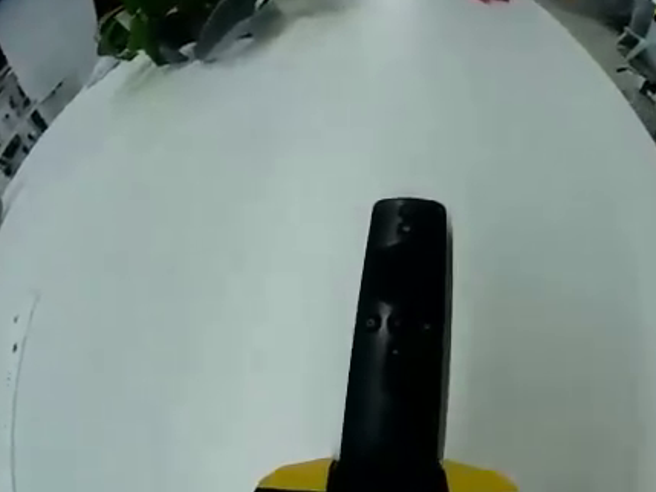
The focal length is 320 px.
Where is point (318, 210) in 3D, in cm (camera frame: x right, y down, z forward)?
(-0.6, -2.1, 18.9)

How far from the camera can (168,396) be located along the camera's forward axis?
147 mm

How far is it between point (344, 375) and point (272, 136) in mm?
181

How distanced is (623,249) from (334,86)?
258mm

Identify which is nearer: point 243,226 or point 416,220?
point 416,220

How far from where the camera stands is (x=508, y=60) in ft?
0.88

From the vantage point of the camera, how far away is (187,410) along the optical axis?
142 mm

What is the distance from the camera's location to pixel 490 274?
0.15 m

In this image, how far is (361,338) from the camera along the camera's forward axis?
12.5 centimetres

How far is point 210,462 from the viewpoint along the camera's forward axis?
126mm

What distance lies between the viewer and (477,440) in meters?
0.11

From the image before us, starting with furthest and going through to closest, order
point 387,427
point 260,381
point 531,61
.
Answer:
point 531,61
point 260,381
point 387,427

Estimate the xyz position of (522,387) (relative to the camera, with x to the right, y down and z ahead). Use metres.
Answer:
(0.086, 0.062, 0.116)

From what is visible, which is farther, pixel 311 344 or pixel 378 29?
pixel 378 29

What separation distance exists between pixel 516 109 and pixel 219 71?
1.077 ft

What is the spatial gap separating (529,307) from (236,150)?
0.739 feet

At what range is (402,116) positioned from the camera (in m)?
0.23

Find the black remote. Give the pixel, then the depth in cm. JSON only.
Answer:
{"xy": [396, 367], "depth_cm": 11.4}
